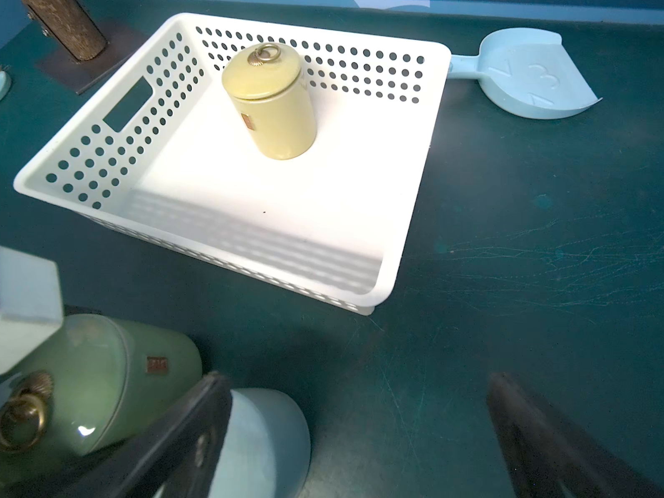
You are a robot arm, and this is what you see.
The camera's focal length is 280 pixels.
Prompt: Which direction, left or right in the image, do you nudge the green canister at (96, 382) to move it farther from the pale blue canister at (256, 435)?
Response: Left

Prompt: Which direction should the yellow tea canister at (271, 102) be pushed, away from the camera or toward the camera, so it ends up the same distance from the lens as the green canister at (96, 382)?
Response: Toward the camera

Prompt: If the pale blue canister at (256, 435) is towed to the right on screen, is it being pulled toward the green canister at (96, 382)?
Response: No

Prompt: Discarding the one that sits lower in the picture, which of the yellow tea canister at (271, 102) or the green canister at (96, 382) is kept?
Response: The yellow tea canister

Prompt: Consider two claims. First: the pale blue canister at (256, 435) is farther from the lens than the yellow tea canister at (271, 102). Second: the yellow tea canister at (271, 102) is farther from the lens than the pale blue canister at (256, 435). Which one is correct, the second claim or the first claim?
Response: The second claim

